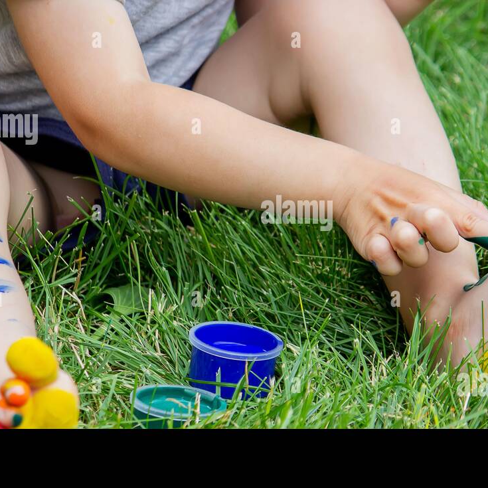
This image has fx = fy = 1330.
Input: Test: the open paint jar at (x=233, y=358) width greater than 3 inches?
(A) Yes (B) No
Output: B
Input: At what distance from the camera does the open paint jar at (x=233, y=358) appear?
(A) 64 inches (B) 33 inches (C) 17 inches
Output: B
